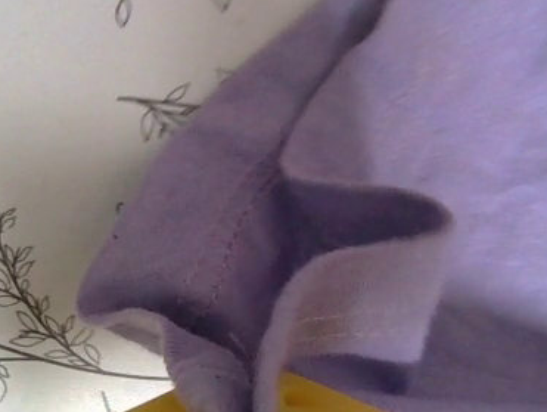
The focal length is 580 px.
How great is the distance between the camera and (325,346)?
0.108m

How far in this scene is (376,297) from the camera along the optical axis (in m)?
0.108

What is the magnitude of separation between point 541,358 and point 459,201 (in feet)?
0.152

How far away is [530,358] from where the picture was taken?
0.456 ft

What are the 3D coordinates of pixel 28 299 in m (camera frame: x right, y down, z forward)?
(-0.043, 0.016, 0.098)

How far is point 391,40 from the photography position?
0.362 ft

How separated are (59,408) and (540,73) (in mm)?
118

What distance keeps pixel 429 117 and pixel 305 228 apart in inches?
1.35

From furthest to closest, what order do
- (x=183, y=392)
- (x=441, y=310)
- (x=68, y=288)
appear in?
(x=441, y=310) → (x=68, y=288) → (x=183, y=392)

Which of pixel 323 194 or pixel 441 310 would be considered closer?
pixel 323 194

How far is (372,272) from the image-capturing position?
0.349 ft

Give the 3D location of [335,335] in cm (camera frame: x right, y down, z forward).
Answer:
(1.1, 2.4, 10.8)

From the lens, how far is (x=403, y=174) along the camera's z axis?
0.389 ft

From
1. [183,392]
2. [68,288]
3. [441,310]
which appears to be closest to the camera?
[183,392]

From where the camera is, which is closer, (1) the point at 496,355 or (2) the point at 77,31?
(2) the point at 77,31

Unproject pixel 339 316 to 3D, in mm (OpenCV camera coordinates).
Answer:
(12, 20, 107)

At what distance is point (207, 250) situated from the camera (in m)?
0.104

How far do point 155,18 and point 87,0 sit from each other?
11 mm

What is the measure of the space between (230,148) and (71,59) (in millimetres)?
31

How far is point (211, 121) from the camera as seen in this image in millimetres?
102

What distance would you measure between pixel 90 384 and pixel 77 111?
0.050 meters

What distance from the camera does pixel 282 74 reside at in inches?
4.14
